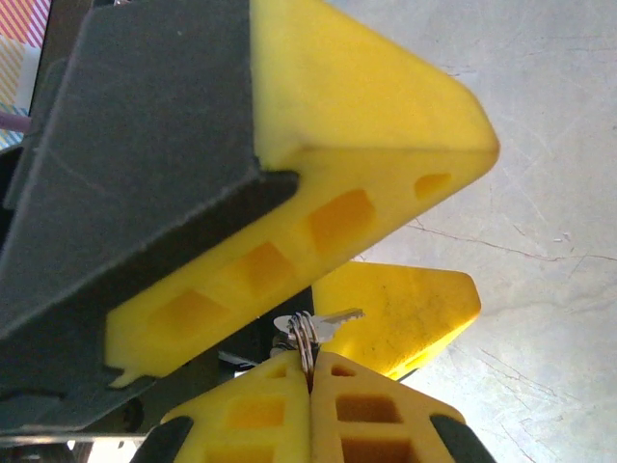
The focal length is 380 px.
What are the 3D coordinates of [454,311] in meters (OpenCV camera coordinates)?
(0.050, 0.026, 0.127)

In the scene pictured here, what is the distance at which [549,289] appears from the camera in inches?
6.24

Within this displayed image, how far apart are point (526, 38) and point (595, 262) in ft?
0.343

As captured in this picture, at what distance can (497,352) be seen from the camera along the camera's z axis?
0.170m

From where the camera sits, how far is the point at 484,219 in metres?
0.178

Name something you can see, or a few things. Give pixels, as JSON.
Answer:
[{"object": "small silvery key", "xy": [335, 322]}]

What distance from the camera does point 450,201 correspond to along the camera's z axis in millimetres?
190

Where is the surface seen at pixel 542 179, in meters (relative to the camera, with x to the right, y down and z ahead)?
(0.104, -0.023, 0.163)

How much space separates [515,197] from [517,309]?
0.164 ft

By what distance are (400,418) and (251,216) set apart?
45mm

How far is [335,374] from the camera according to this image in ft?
0.265

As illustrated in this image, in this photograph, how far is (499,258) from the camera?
0.172 metres

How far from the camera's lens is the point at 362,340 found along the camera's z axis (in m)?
0.128

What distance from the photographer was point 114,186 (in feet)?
0.141

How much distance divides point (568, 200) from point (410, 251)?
74 millimetres

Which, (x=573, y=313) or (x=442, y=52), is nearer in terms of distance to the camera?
(x=573, y=313)

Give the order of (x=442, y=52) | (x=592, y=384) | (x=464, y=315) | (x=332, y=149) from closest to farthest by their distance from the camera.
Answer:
(x=332, y=149) → (x=464, y=315) → (x=592, y=384) → (x=442, y=52)

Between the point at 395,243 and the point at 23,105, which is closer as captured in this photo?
the point at 395,243
